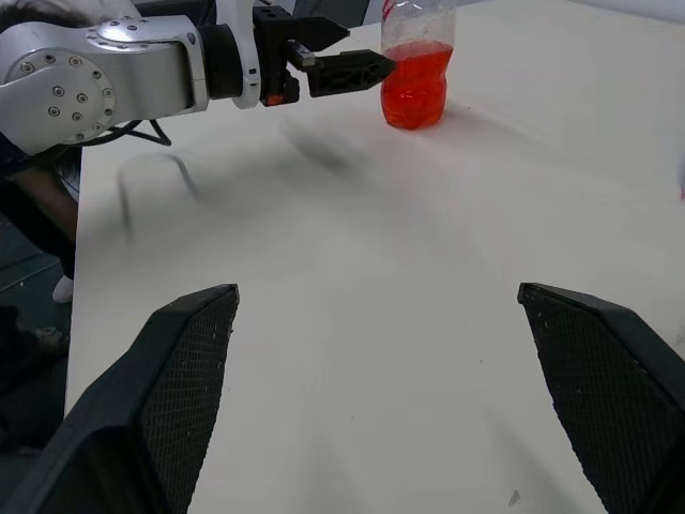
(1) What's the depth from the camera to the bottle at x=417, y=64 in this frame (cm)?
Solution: About 36.4 centimetres from the camera.
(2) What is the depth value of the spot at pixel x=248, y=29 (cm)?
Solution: About 26.5 centimetres from the camera.
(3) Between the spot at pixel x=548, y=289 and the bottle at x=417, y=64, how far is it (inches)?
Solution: Roughly 12.7 inches.
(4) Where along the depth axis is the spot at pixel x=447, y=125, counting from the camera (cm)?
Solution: Close to 40.5 centimetres.
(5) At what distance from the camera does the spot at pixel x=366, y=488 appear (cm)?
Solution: 16.8 centimetres, roughly.
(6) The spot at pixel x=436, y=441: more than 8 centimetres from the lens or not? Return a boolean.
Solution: True
